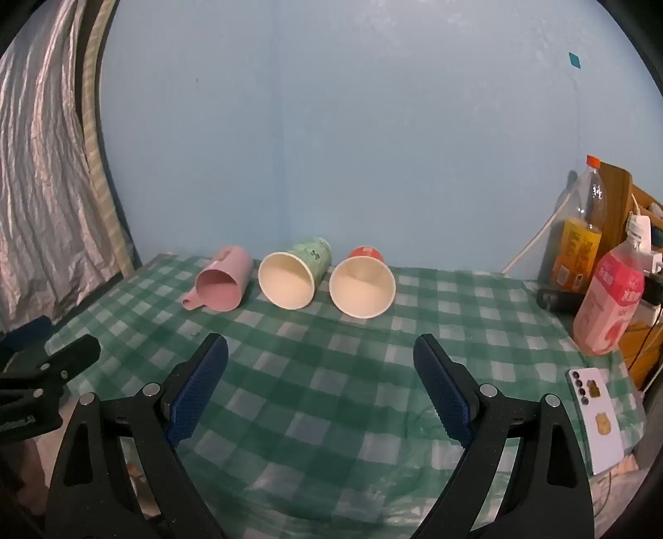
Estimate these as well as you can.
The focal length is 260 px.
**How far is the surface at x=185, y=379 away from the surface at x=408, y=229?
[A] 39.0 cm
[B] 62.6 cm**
A

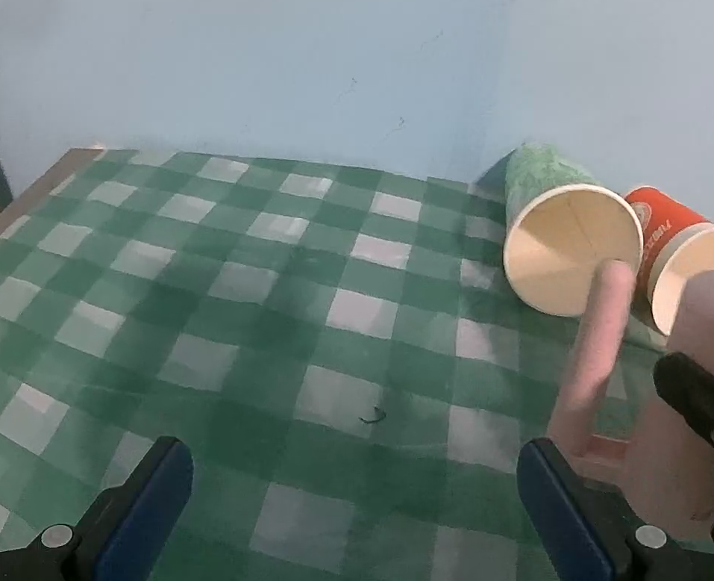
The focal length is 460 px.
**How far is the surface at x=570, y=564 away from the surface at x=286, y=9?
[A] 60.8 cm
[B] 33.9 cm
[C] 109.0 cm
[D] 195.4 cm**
B

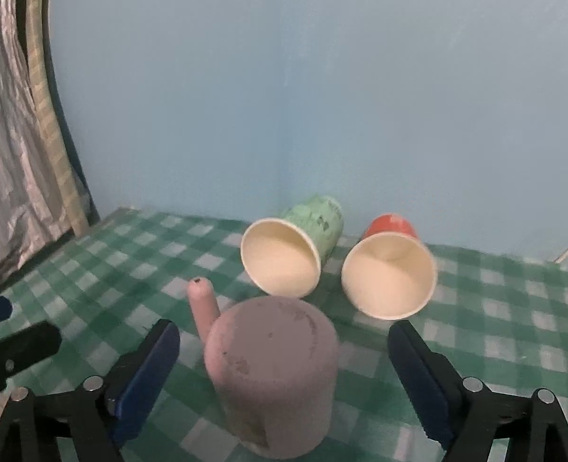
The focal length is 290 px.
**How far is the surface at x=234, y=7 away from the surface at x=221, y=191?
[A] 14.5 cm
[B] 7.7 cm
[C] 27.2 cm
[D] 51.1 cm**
C

